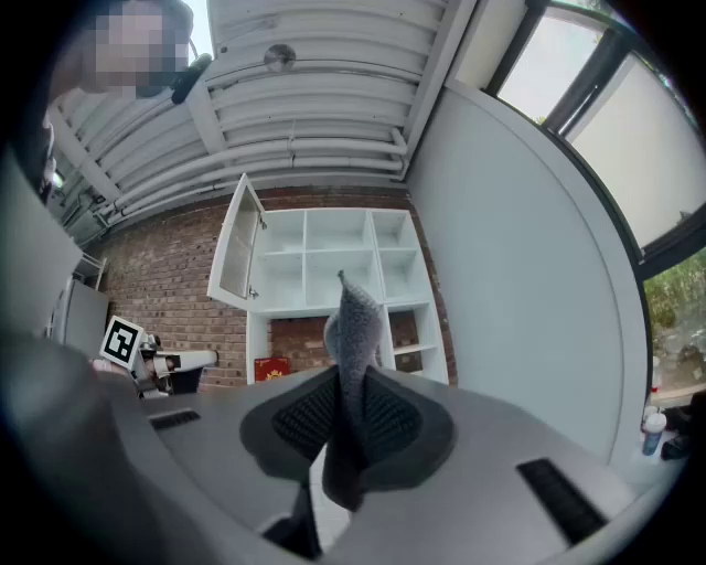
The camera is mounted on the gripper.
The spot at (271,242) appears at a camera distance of 107 centimetres.
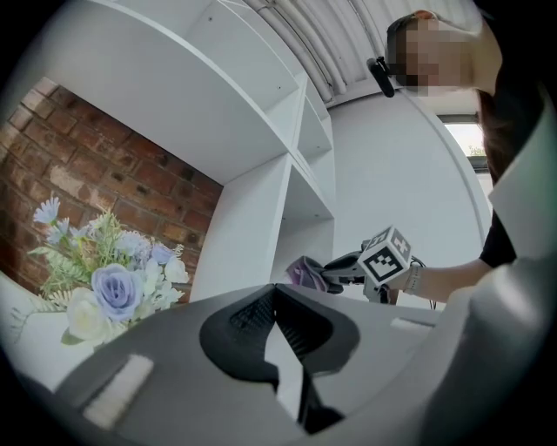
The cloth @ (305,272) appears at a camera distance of 33 centimetres.
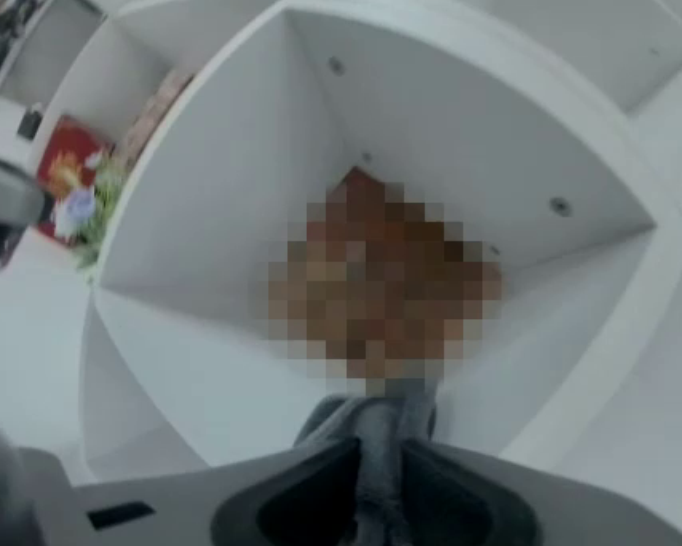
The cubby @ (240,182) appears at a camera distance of 22 centimetres.
